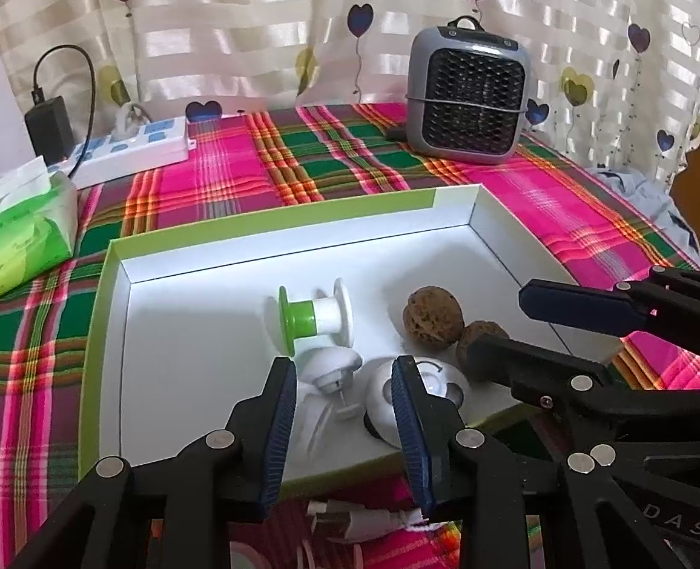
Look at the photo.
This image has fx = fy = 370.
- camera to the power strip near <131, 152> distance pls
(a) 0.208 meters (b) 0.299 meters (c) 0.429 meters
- b
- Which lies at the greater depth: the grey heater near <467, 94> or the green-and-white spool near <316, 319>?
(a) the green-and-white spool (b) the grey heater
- b
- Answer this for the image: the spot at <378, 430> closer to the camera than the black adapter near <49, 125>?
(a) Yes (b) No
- a
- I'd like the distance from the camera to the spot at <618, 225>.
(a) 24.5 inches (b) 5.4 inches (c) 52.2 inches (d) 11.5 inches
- d
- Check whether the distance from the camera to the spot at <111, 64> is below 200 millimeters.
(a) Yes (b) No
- b
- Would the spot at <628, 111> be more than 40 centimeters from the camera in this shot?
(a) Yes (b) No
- a
